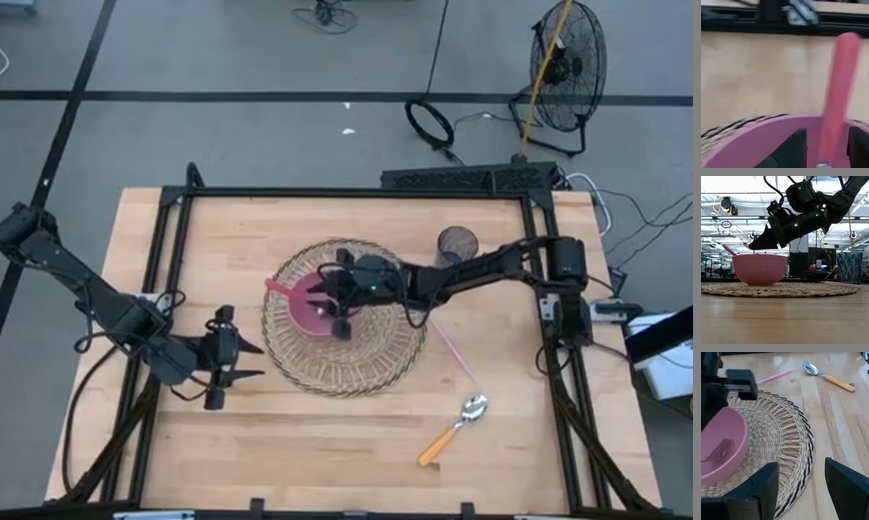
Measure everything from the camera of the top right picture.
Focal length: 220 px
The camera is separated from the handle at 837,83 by 6.2 inches.
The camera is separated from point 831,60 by 14.0 inches.
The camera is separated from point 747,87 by 11.9 inches.
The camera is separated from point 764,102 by 11.0 inches.
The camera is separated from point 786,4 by 16.1 inches.
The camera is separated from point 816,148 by 6.2 inches.
